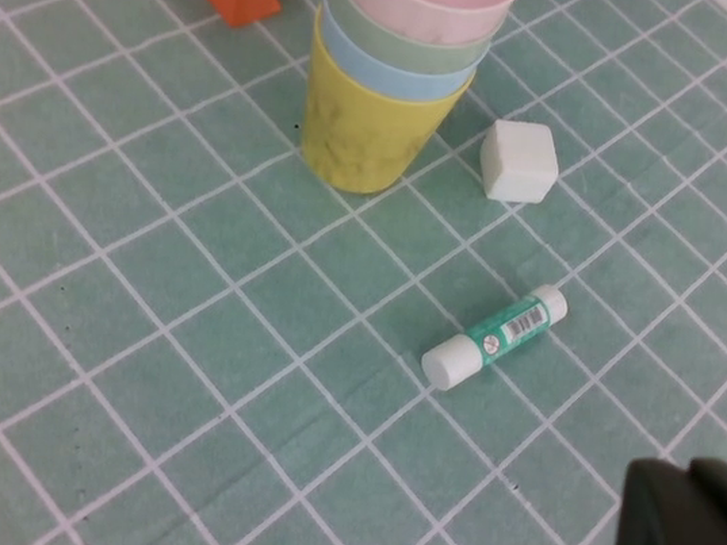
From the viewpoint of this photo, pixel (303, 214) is 42 cm away.
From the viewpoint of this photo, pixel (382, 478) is 36 cm away.
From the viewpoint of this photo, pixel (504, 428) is 39 cm away.
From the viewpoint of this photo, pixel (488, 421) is 39 cm away.
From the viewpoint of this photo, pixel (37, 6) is 44 cm away.
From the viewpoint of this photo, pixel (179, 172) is 41 cm away.
